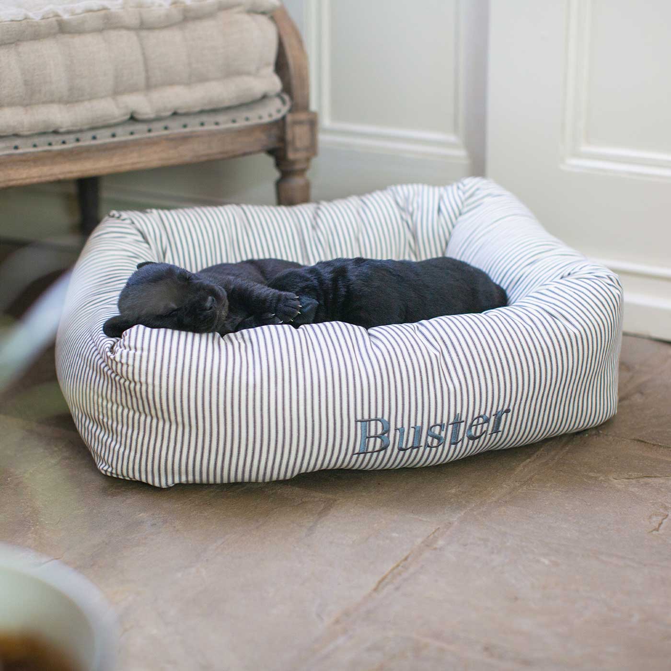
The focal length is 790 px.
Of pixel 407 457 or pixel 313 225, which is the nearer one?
pixel 407 457

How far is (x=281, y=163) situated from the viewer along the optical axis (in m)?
1.88

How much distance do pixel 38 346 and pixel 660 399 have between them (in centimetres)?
130

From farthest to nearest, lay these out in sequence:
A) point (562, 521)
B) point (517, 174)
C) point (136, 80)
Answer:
point (517, 174), point (136, 80), point (562, 521)

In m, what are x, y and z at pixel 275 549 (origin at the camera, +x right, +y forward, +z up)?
(-0.08, 1.03, -0.28)

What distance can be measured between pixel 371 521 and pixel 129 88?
1.01 metres

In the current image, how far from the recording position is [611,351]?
130 cm

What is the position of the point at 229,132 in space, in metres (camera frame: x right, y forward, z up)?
(-0.24, 1.76, 0.45)

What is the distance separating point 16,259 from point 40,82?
98cm

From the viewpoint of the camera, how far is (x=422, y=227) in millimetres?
1716

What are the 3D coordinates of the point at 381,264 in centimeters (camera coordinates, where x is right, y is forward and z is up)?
(8, 132, 12)

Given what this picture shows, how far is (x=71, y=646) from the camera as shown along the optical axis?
0.62 metres

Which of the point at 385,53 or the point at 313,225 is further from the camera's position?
the point at 385,53

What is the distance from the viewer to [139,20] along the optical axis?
155 centimetres

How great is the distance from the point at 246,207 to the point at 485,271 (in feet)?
1.81

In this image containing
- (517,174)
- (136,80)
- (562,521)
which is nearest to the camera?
(562,521)

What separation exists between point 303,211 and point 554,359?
2.41 ft

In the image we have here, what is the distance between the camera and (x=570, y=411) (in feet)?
4.16

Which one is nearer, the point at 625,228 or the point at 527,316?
the point at 527,316

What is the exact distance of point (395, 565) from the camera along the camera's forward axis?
3.27ft

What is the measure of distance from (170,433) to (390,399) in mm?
318

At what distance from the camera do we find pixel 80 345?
1239 mm

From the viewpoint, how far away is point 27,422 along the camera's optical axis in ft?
4.64
